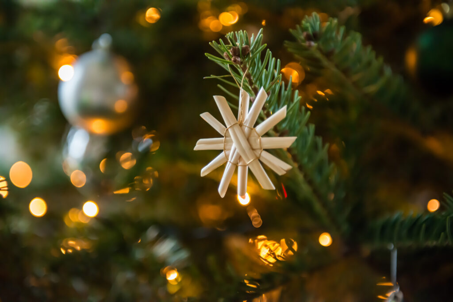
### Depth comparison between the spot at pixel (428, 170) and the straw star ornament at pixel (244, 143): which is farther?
the spot at pixel (428, 170)

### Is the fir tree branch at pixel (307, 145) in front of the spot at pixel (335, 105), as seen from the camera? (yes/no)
yes

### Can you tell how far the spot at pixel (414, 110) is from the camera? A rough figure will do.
about 12in

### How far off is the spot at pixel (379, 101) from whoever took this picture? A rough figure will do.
about 11in

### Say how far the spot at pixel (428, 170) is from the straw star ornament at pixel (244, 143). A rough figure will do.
about 8in

